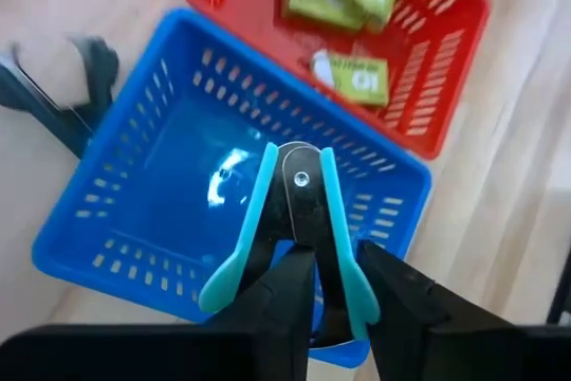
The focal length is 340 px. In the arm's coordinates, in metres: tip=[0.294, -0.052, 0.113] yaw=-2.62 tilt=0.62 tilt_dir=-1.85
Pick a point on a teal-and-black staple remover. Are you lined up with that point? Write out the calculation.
Teal-and-black staple remover: pixel (301, 229)
Going straight down, the gripper lands at: (230, 235)
Error right in the image ~ -0.016 m (measured parallel to the ground, though from here the point appears right of the landing spot)
Error up in the image ~ 0.009 m
Image right, in the arm's axes = (cos(yaw), sin(yaw)) = (cos(-2.62), sin(-2.62)) = (-0.867, -0.498)
Image up, in the arm's axes = (-sin(yaw), cos(yaw)) = (0.498, -0.867)
Move = error right * image right + error up * image up = -0.016 * (-0.867, -0.498) + 0.009 * (0.498, -0.867) = (0.018, 0.000) m
Target = tip + move = (0.294, -0.052) + (0.018, 0.000) = (0.312, -0.052) m
Distance to move = sqrt(0.018**2 + 0.000**2) = 0.018 m
Lined up (within 0.02 m)? 0.018 < 0.02, so yes
